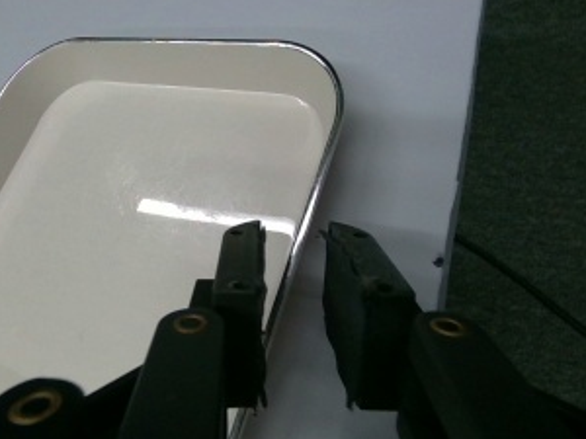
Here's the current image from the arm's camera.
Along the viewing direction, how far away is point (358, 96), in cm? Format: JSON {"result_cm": 15.0}
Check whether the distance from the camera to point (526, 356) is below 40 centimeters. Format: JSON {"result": false}
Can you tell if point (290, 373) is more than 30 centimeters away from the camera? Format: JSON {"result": false}
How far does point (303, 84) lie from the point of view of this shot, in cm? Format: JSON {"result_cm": 14.7}
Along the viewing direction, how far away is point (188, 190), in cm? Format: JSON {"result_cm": 15.0}
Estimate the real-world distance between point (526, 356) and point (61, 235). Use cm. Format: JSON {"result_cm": 78.3}
